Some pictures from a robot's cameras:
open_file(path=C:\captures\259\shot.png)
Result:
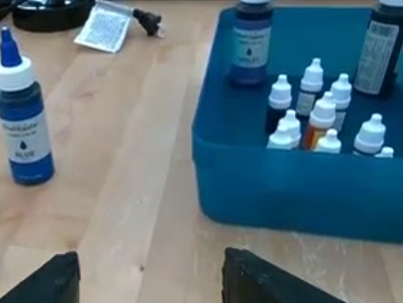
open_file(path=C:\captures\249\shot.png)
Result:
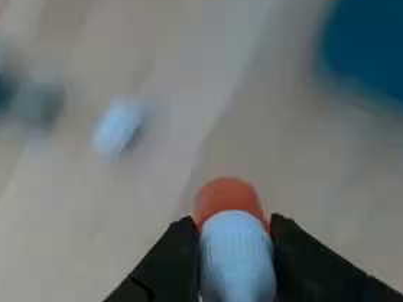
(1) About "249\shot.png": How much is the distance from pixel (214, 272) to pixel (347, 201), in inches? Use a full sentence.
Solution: Measured point to point, pixel (214, 272) and pixel (347, 201) are 7.9 inches apart.
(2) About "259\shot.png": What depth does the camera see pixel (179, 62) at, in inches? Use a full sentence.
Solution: The image puts pixel (179, 62) at a depth of 22.0 inches.
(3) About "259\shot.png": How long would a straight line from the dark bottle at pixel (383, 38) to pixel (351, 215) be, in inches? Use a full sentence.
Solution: The estimated distance from pixel (351, 215) to the dark bottle at pixel (383, 38) is 8.5 inches.
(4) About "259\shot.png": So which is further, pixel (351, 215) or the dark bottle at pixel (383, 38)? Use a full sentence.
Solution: For pixel (351, 215) versus the dark bottle at pixel (383, 38), the deeper object is the dark bottle at pixel (383, 38).
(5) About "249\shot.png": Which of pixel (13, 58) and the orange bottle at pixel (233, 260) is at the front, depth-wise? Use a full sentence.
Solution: Between the orange bottle at pixel (233, 260) and pixel (13, 58), the nearer to the camera turns out to be the orange bottle at pixel (233, 260).
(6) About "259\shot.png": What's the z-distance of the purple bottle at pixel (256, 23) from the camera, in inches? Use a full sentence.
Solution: The purple bottle at pixel (256, 23) lies at roughly 18.3 inches from the camera.
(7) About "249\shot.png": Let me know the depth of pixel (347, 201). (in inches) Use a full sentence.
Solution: The range from the camera to pixel (347, 201) is 10.6 inches.
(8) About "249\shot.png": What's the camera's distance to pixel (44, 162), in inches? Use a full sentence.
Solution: The estimated depth of pixel (44, 162) from the camera is 10.6 inches.
